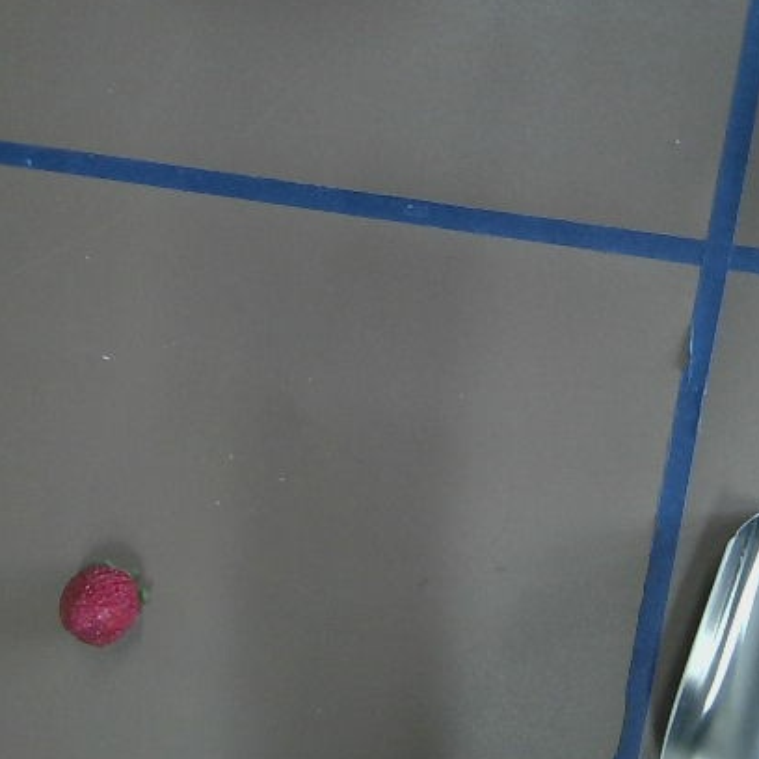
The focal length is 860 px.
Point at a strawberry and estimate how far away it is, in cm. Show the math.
Position in the image: (101, 603)
Endpoints: (74, 576), (127, 628)
Apparent span = √((127 − 74)² + (628 − 576)²) = 74 px
Real span ≈ 3.0 cm
Distance from the camera = focal length × real span / apparent span = 860 × 3.0 / 74 = 34.9 cm
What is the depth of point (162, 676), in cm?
36.6
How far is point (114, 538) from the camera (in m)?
0.366
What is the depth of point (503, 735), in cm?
35.1
